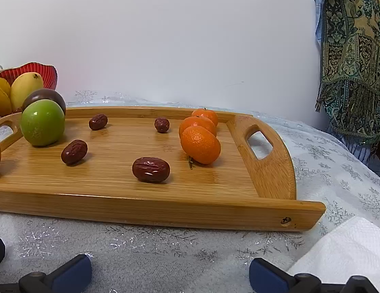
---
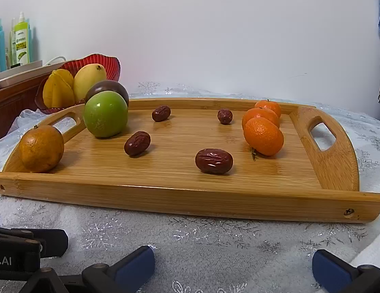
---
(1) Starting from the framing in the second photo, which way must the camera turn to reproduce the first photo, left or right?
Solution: Right.
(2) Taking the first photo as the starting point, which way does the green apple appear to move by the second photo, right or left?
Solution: Right.
